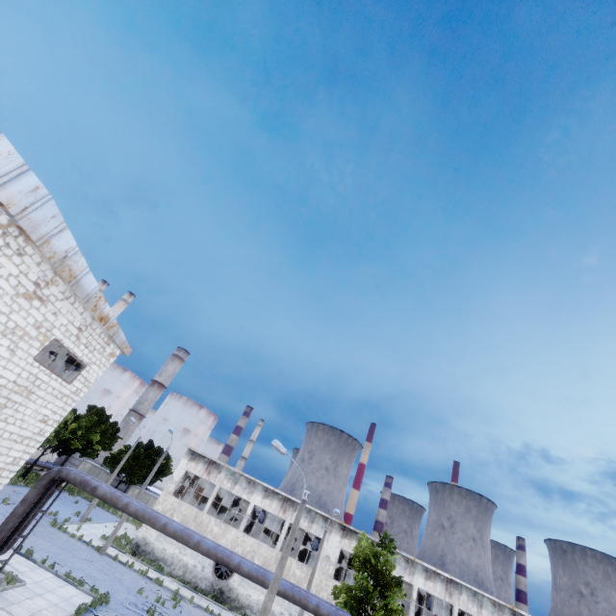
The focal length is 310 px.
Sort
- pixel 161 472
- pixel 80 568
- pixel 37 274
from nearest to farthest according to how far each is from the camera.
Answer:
pixel 37 274, pixel 80 568, pixel 161 472

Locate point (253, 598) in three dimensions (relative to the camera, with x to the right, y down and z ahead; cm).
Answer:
(-501, 2673, 2838)

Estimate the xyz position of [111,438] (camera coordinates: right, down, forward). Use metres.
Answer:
(-28.04, 18.58, 43.88)

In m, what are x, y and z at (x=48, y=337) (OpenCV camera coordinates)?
(-10.19, 1.15, 12.09)

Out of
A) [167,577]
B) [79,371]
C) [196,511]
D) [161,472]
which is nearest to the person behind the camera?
[79,371]

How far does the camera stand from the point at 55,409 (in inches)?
547

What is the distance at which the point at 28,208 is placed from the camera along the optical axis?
9.30 meters

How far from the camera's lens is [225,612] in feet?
87.5

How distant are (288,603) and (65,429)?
31.8 metres

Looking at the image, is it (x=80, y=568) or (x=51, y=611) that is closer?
(x=51, y=611)

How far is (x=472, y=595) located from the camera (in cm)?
3061

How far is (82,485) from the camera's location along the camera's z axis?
15609 mm

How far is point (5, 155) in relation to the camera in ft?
27.1

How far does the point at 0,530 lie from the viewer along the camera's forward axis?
14.3 m

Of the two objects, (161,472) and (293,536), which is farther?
(161,472)

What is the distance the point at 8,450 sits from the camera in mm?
12414

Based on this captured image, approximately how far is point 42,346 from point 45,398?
109 inches

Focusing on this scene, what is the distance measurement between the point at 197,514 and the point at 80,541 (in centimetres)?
968

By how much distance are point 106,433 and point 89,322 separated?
40275 millimetres

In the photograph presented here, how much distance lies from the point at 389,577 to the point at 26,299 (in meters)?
21.3

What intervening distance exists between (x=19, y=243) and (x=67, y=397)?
26.1ft

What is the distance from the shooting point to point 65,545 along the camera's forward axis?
23672 millimetres

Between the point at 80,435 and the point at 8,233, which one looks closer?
the point at 8,233
